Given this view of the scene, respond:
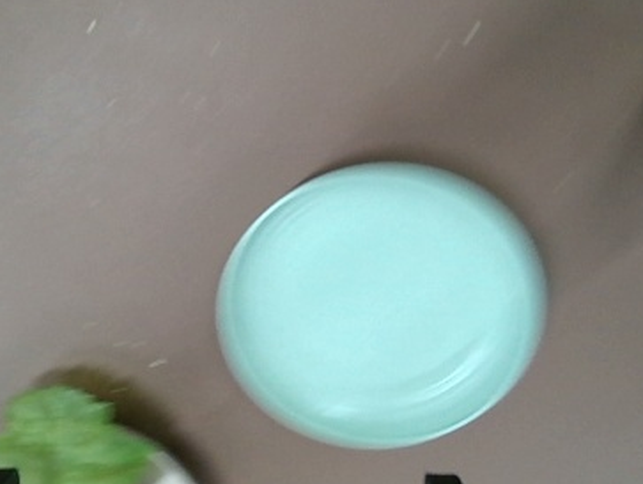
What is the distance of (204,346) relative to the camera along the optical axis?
48.3 centimetres

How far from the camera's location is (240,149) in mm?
426

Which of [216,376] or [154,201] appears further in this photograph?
[216,376]

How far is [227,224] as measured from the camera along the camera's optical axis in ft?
1.461

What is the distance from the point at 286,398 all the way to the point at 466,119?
0.220 m

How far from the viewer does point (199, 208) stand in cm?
44.3

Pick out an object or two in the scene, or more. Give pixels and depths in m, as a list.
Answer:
- lettuce (66, 461): 0.483 m

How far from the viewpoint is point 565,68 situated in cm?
39.9

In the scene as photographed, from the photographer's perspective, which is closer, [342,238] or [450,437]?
[342,238]

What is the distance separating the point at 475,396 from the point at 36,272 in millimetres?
312

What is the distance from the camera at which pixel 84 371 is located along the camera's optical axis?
497 mm

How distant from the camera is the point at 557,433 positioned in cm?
49.7

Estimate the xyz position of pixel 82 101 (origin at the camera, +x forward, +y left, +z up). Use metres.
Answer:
(0.419, 0.150, 0.088)

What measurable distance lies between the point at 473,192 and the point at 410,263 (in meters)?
0.059

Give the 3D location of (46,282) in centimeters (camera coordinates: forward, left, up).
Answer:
(47.0, 19.3, -2.9)

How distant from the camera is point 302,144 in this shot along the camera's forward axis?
42.3 cm

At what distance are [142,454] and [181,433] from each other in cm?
3.3

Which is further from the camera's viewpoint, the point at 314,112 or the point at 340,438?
the point at 340,438
